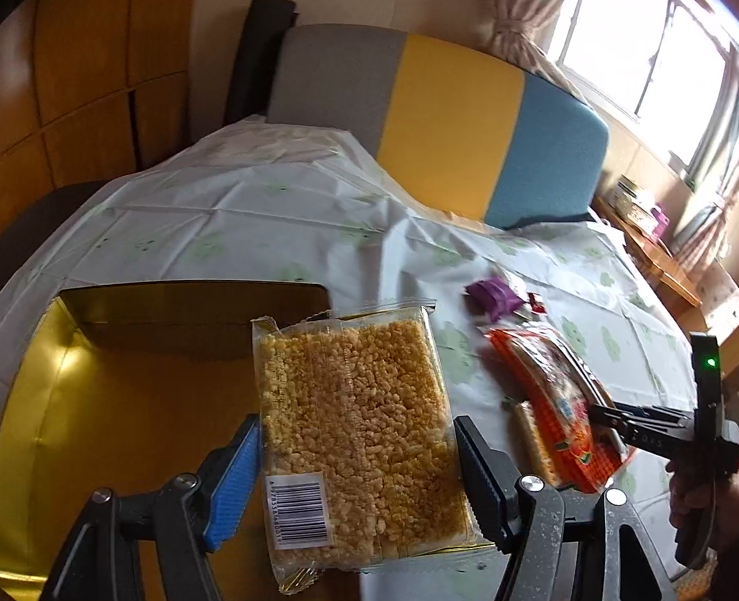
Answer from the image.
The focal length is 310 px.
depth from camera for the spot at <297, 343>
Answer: roughly 120 mm
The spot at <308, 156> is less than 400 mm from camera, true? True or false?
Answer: false
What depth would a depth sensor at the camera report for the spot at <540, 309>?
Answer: roughly 373 mm
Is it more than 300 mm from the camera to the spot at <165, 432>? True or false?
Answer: false
